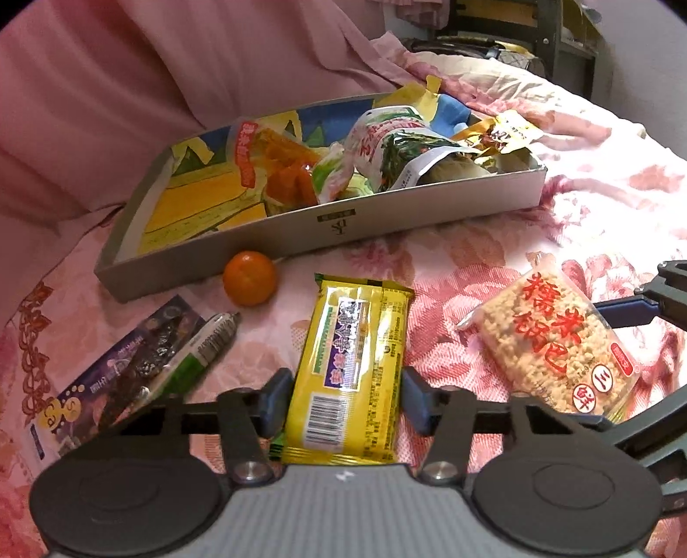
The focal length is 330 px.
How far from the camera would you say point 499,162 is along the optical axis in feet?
0.782

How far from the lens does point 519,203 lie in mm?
220

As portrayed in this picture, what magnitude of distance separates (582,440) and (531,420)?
2.2 cm

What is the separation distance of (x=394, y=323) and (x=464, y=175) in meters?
0.127

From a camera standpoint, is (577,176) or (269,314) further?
(577,176)

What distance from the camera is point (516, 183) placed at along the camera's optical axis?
0.206 m

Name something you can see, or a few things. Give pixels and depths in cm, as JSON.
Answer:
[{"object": "shallow grey box", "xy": [327, 222], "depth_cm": 20.2}, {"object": "yellow snack bar", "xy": [353, 366], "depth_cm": 14.5}, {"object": "purple packet", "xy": [121, 366], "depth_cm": 15.6}, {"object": "green tube", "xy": [200, 353], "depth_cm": 16.5}]

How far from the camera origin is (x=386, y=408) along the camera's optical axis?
5.17 inches

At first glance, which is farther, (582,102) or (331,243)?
(582,102)

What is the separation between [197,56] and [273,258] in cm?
37.1

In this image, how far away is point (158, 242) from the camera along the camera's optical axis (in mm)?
258

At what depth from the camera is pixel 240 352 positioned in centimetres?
17.5

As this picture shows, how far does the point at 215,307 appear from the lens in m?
0.198

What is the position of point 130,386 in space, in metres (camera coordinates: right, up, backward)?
(-0.119, -0.057, -0.145)

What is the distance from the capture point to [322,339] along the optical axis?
157 millimetres

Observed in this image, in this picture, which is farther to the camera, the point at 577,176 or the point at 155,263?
the point at 577,176

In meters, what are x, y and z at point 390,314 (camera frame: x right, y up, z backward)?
(0.024, -0.018, -0.165)

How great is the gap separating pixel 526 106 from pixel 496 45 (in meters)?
0.296
